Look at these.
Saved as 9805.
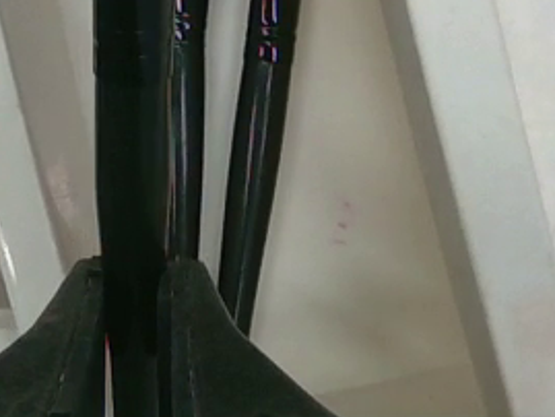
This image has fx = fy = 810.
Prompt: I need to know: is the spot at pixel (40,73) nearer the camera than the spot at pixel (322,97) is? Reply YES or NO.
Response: YES

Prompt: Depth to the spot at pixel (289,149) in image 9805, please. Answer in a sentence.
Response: The z-distance from the camera to the spot at pixel (289,149) in image 9805 is 24.1 cm.

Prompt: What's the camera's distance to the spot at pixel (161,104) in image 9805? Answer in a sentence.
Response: The range from the camera to the spot at pixel (161,104) in image 9805 is 11.7 cm.

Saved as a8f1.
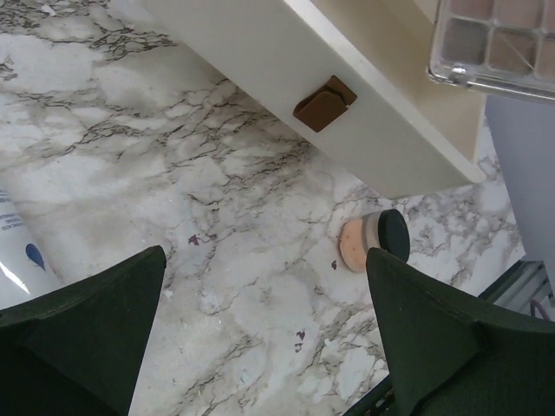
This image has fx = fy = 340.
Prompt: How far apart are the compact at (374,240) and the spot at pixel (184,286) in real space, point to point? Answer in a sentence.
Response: Measured in 3D, the distance from the compact at (374,240) to the spot at pixel (184,286) is 19.6 cm.

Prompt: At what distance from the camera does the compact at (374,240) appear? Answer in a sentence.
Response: Along the camera's viewing axis, the compact at (374,240) is 35.3 cm out.

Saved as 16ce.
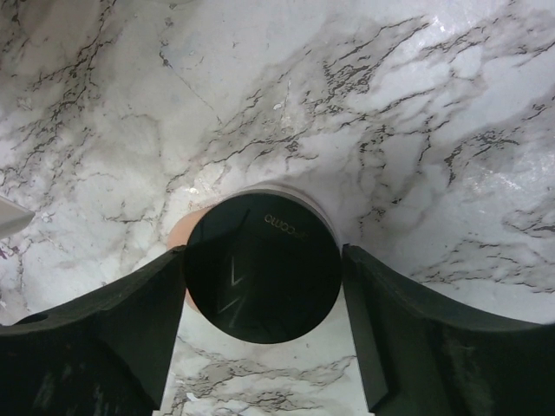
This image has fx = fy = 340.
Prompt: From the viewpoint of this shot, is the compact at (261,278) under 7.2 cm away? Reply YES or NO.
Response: NO

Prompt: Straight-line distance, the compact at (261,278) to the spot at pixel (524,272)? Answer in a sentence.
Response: The vector from the compact at (261,278) to the spot at pixel (524,272) has a length of 10.4 cm.

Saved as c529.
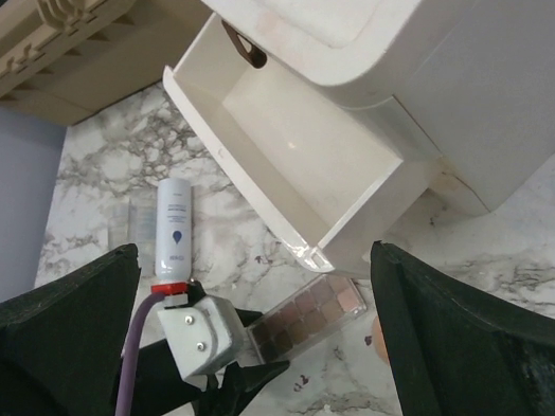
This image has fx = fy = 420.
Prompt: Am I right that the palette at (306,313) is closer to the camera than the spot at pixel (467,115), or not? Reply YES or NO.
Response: NO

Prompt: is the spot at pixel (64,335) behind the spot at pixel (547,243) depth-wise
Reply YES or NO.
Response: NO

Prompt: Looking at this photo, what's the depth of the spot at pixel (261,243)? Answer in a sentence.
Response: In camera coordinates, the spot at pixel (261,243) has a depth of 47.7 cm.

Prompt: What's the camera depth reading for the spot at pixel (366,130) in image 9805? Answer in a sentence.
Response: Measured from the camera, the spot at pixel (366,130) in image 9805 is 24.2 cm away.

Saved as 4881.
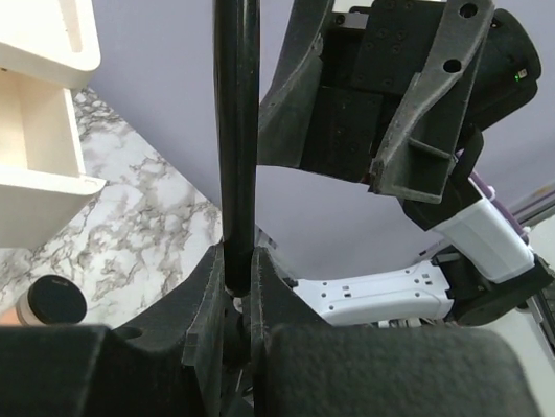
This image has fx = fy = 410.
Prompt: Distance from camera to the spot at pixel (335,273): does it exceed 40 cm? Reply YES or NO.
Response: YES

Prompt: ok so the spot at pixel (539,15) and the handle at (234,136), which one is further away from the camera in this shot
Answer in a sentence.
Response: When the spot at pixel (539,15) and the handle at (234,136) are compared by camera distance, the farther is the spot at pixel (539,15).

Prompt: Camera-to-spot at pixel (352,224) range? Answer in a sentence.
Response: The camera is separated from the spot at pixel (352,224) by 81.0 cm.

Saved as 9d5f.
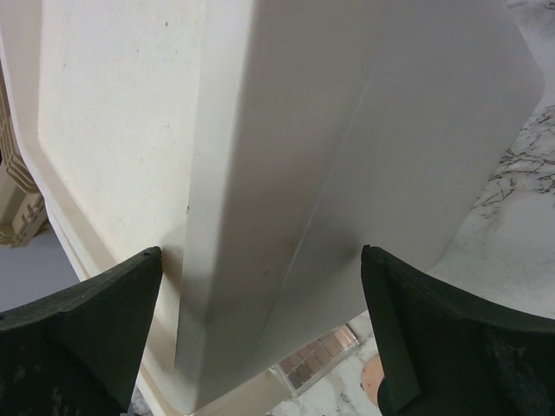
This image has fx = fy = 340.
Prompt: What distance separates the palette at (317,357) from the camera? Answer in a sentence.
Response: The camera sees the palette at (317,357) at a depth of 40.1 cm.

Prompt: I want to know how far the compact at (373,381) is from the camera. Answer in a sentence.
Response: The z-distance from the camera to the compact at (373,381) is 33.7 cm.

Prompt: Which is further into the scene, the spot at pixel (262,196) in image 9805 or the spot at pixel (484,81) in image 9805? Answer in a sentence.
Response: Comparing the spot at pixel (262,196) in image 9805 with the spot at pixel (484,81) in image 9805, the object at greater depth is the spot at pixel (262,196) in image 9805.

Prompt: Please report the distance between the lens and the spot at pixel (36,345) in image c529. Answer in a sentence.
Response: The spot at pixel (36,345) in image c529 has a depth from the camera of 8.4 cm.

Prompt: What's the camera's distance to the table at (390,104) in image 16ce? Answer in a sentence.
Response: Seen from the camera, the table at (390,104) in image 16ce lies at a depth of 13.1 cm.

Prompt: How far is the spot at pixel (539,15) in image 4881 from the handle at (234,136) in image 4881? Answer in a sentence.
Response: The segment joining the spot at pixel (539,15) in image 4881 and the handle at (234,136) in image 4881 has a length of 65.7 cm.

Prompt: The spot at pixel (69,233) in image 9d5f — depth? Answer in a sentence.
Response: From where the picture was taken, the spot at pixel (69,233) in image 9d5f is about 20.3 cm away.

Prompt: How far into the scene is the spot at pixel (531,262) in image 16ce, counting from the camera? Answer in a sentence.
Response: Looking through the camera, the spot at pixel (531,262) in image 16ce is about 13.0 cm away.

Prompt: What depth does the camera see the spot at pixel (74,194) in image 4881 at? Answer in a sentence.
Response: The distance from the camera to the spot at pixel (74,194) in image 4881 comes out to 25.9 cm.

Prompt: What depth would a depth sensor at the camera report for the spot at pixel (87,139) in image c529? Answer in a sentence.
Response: The range from the camera to the spot at pixel (87,139) in image c529 is 76.2 cm.

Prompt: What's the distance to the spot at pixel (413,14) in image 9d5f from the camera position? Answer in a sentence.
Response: Measured from the camera, the spot at pixel (413,14) in image 9d5f is 9.2 cm away.

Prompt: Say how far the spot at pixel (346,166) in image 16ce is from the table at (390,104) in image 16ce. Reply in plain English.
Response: Straight-line distance, the spot at pixel (346,166) in image 16ce to the table at (390,104) in image 16ce: 3.0 cm.

